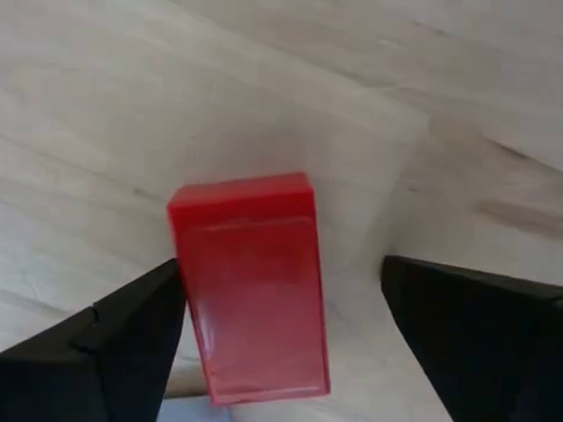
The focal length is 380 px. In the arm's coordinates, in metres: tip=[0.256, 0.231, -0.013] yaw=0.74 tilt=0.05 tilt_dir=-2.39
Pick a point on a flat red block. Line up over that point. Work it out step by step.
Flat red block: pixel (248, 328)
Spot straight below the gripper: (291, 273)
Offset right in the image ≈ -0.012 m
Offset up in the image ≈ -0.005 m
Image right, in the arm's axes = (cos(yaw), sin(yaw)) = (cos(0.74), sin(0.74)) = (0.738, 0.674)
Image up, in the arm's axes = (-sin(yaw), cos(yaw)) = (-0.674, 0.738)
Move = offset right × image right + offset up × image up = -0.012 × (0.738, 0.674) + (-0.005) × (-0.674, 0.738) = (-0.005, -0.012) m
Goal = tip + move = (0.256, 0.231) + (-0.005, -0.012) = (0.251, 0.219) m
Length of the move = √((-0.005)² + (-0.012)²) = 0.013 m
Lined up before the move (within 0.02 m)? 0.013 < 0.02, so yes
